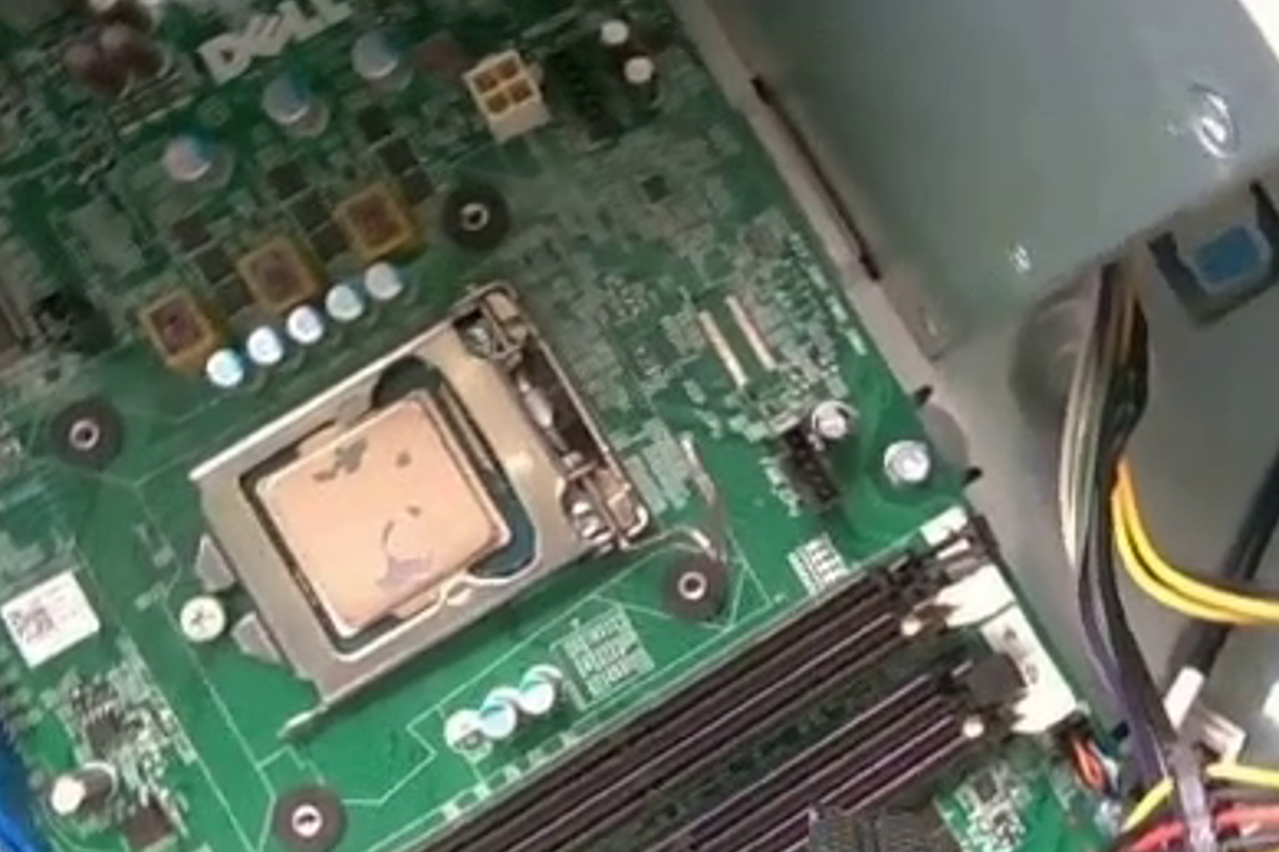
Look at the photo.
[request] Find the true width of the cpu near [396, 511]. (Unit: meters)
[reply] 0.033 meters
